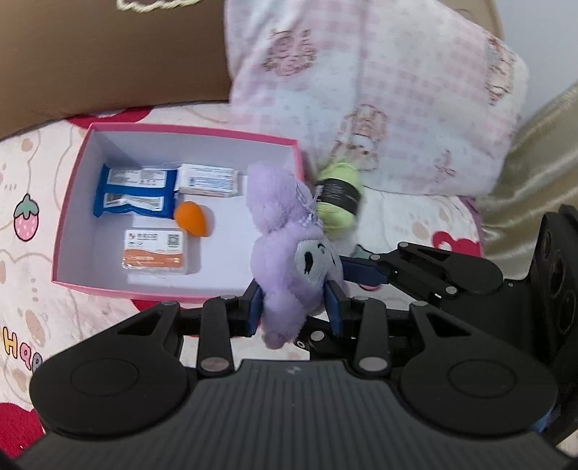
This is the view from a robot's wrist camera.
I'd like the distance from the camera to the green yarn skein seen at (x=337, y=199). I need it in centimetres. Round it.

39 cm

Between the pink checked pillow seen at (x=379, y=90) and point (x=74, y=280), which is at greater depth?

the pink checked pillow seen at (x=379, y=90)

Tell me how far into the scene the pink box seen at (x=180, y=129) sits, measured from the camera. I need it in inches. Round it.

12 in

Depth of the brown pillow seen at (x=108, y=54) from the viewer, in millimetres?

276 mm

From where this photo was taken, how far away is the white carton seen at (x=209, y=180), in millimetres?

379 mm

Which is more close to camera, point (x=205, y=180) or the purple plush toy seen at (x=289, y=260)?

the purple plush toy seen at (x=289, y=260)

